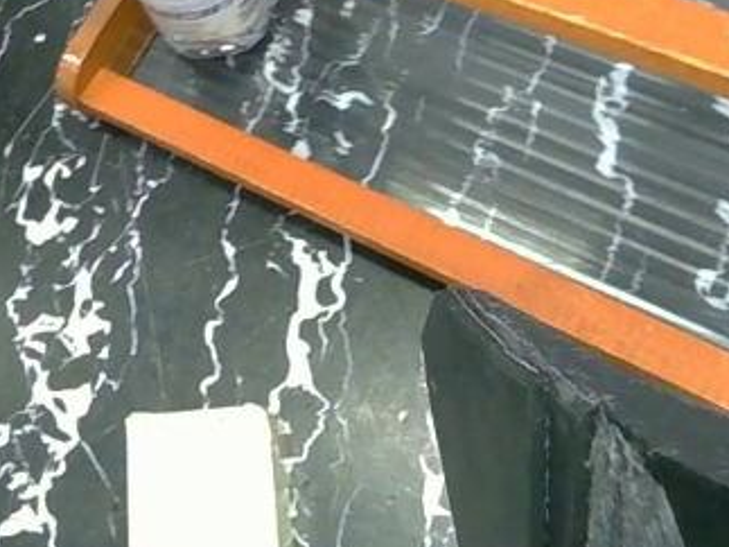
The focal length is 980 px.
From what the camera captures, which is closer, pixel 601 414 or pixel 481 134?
pixel 601 414

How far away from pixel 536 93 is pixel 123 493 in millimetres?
240

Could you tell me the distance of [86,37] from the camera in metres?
0.414

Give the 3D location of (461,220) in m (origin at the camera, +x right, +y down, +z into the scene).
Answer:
(0.038, -0.022, 0.414)

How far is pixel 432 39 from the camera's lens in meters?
0.439

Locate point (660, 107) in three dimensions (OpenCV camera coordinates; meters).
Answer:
(0.119, -0.069, 0.418)

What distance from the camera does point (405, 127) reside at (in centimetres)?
42.9

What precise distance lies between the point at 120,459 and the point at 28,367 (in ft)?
0.199

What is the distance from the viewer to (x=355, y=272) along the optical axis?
0.414 m

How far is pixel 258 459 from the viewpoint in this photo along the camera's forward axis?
361 millimetres

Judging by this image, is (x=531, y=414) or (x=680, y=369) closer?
(x=531, y=414)

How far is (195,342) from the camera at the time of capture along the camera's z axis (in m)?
0.413

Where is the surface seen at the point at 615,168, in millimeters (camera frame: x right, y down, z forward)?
(99, -43, 413)

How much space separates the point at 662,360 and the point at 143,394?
0.661ft

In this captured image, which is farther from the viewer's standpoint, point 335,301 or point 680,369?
point 335,301

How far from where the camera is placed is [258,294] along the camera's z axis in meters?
0.415

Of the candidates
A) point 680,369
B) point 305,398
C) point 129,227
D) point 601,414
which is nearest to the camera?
point 601,414

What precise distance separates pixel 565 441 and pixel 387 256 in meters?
0.313

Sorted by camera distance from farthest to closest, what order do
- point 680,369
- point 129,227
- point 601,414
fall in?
point 129,227 → point 680,369 → point 601,414

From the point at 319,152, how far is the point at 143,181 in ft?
0.268

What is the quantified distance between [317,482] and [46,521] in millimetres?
114

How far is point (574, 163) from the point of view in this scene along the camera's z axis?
0.415 m

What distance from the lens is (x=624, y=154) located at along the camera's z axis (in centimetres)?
41.4
